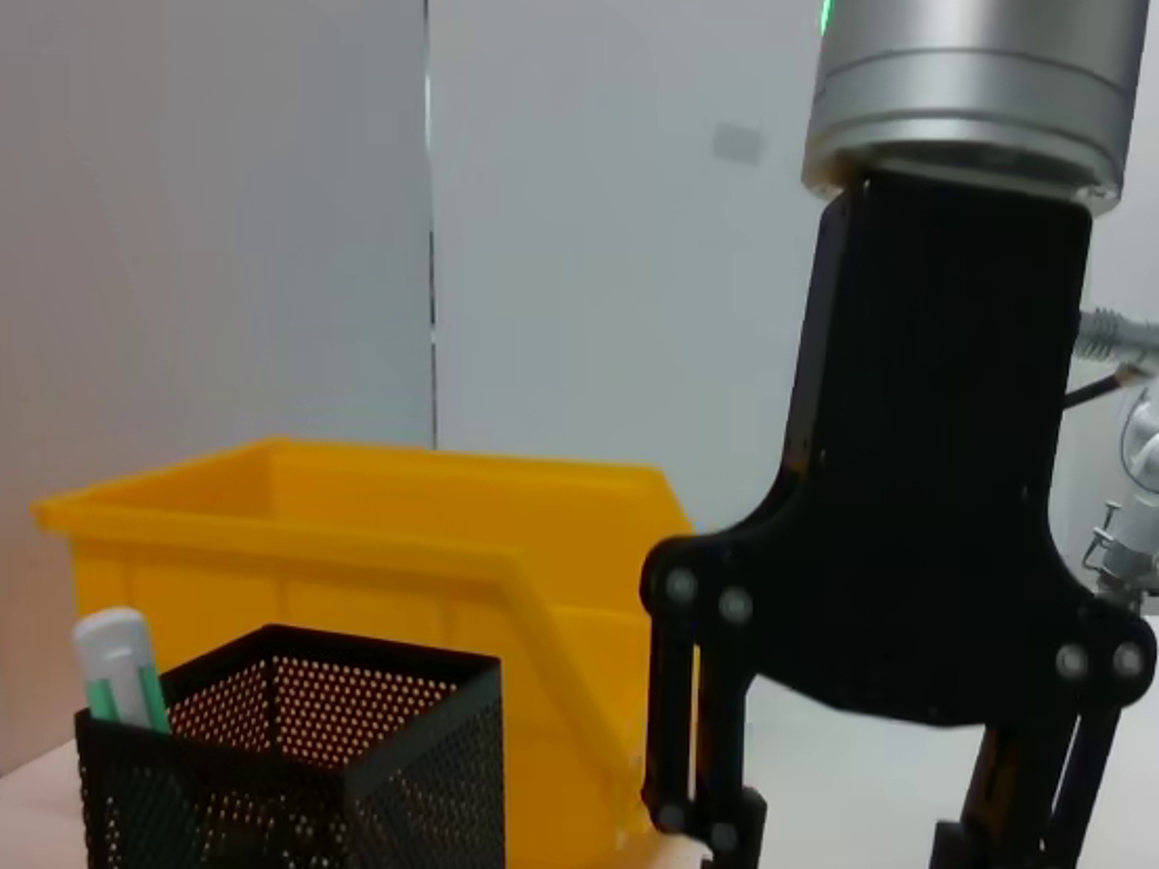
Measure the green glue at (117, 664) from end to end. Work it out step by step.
Real span ≈ 2.6 cm
Edge pixels: (105, 609), (131, 726)
Span in pixels = sqrt((131 - 105)^2 + (726 - 609)^2) = 120 px
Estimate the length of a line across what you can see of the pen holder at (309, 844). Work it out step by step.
Real span ≈ 9.8 cm
Edge pixels: (82, 808), (504, 808)
Span in pixels = 504 - 82 = 422 px
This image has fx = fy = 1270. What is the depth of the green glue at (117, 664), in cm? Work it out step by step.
Depth = focal length * real span / span in pixels = 1270 * 2.6 / 120 = 27.5 cm
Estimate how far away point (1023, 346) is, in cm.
18.9
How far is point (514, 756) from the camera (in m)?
0.40
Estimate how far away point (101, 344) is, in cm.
54.8
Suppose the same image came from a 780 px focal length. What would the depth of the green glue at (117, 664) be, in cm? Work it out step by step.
Depth = focal length * real span / span in pixels = 780 * 2.6 / 120 = 16.9 cm
